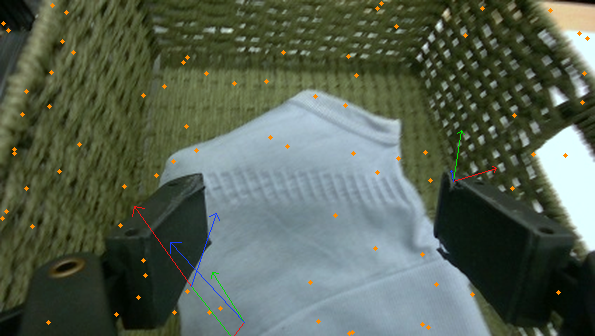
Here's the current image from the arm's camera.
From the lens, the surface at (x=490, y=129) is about 0.217 m away.
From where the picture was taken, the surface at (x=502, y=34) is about 0.202 m away.
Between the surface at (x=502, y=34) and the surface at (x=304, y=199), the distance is 0.176 m.
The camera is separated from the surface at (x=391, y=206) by 0.165 m.
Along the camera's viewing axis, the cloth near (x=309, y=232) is 0.163 m out.
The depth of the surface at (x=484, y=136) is 0.220 m.
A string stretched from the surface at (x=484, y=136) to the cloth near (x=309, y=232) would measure 0.154 m.
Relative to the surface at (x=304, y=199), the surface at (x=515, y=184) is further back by 0.035 m.
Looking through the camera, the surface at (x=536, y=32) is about 0.180 m away.
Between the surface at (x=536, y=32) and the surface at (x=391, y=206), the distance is 0.138 m.
